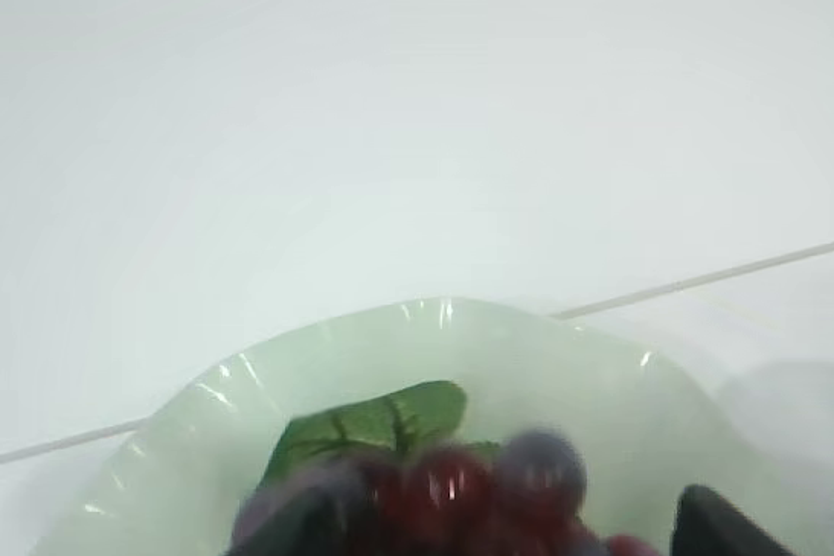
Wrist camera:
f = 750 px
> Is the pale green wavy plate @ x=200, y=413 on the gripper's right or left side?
For the pale green wavy plate @ x=200, y=413, it's left.
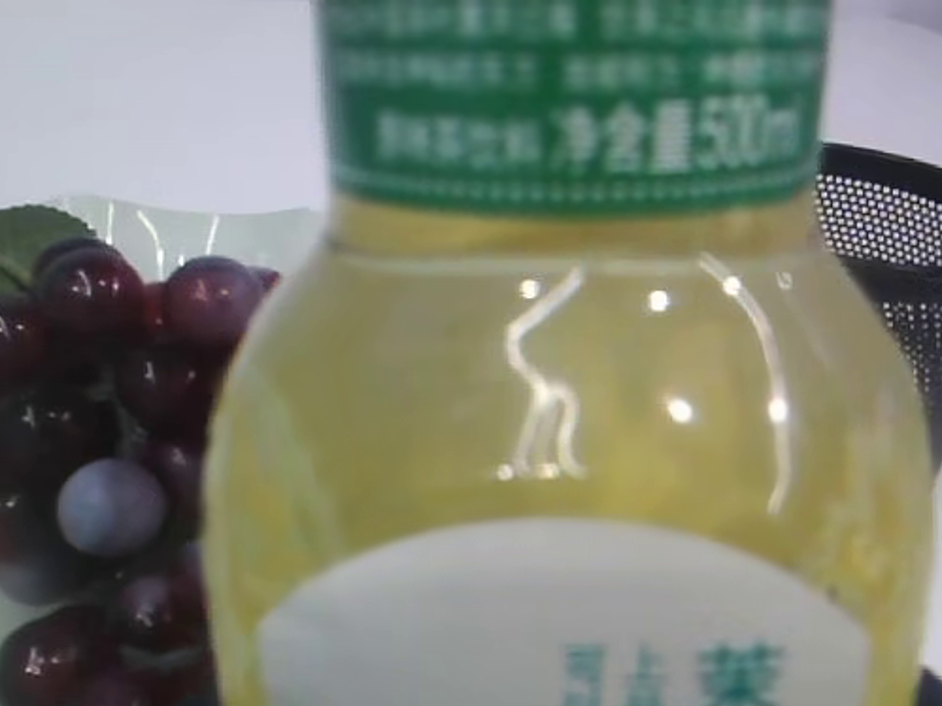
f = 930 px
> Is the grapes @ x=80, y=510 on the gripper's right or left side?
For the grapes @ x=80, y=510, it's left.
